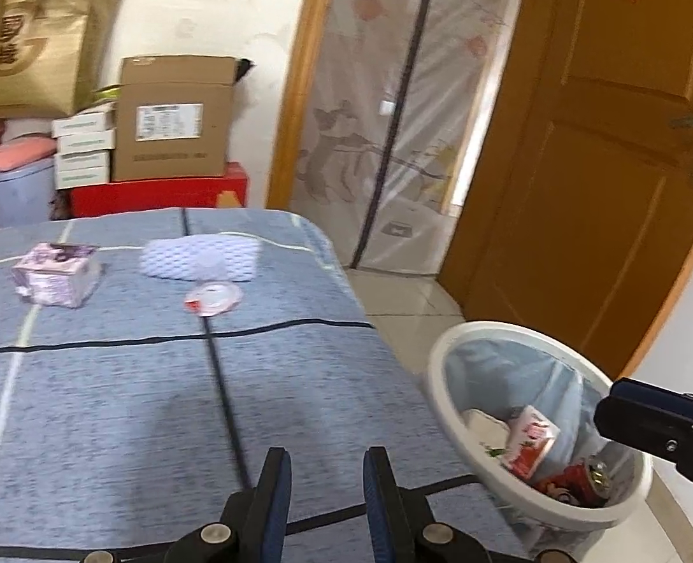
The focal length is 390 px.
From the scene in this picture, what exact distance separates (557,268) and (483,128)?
0.74m

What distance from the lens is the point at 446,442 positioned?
23.7 cm

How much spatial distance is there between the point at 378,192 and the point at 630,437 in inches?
55.14

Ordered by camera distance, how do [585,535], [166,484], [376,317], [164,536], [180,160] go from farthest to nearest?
[376,317], [180,160], [585,535], [166,484], [164,536]

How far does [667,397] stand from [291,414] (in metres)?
0.22

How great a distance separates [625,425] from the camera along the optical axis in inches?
4.82

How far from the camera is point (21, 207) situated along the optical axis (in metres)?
0.60

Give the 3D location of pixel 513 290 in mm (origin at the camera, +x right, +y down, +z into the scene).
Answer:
(537, 13, 1186)

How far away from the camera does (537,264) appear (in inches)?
42.28

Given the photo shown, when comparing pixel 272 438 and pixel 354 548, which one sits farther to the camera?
pixel 272 438

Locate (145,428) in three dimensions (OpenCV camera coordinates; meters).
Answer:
(-0.119, 0.082, 0.197)

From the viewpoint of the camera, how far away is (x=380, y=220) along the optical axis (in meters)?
1.53

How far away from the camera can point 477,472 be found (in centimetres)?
22.6

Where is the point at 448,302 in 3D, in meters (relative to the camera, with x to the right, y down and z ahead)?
(0.422, 0.078, 1.594)

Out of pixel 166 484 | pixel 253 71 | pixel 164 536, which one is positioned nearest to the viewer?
pixel 164 536

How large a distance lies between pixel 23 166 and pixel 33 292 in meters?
0.57

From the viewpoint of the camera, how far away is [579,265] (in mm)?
884

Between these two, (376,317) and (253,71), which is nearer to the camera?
(253,71)

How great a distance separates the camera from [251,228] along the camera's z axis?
463 mm

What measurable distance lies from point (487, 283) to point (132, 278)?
4.078 feet

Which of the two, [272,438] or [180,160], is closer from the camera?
[272,438]

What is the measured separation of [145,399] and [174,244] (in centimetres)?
16.6

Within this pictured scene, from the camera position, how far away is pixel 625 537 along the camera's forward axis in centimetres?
69.2
